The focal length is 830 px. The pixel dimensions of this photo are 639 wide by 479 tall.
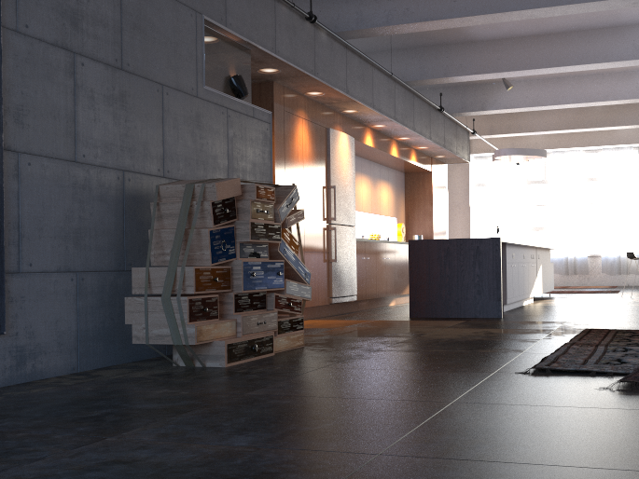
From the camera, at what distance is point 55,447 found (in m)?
3.02

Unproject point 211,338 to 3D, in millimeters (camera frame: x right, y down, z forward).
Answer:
(-698, 643, 5370)

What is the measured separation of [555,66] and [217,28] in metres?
6.32

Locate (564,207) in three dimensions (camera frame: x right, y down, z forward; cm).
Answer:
(682, -90, 2270)

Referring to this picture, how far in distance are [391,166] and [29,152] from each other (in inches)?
408

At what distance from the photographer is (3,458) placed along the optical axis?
286 centimetres

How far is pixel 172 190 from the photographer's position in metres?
5.65

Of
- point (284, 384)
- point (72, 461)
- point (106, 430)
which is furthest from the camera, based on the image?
point (284, 384)

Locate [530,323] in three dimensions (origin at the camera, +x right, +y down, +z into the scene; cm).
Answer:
(224, 90, 867)

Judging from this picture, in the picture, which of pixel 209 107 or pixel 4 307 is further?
pixel 209 107

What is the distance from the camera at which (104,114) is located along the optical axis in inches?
221

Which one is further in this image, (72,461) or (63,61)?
(63,61)

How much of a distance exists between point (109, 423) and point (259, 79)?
6.23 metres

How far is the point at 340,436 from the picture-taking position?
3.09 m

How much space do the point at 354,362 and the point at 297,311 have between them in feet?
4.11

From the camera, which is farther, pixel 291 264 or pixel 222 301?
pixel 291 264

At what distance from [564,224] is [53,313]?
64.0 feet

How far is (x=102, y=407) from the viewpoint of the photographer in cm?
388

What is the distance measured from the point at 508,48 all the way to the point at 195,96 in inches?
266

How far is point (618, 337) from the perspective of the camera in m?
6.65

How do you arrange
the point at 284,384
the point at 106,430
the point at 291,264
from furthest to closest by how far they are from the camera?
the point at 291,264, the point at 284,384, the point at 106,430

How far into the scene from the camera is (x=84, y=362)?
5.34m

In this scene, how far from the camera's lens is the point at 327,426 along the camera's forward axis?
329 cm
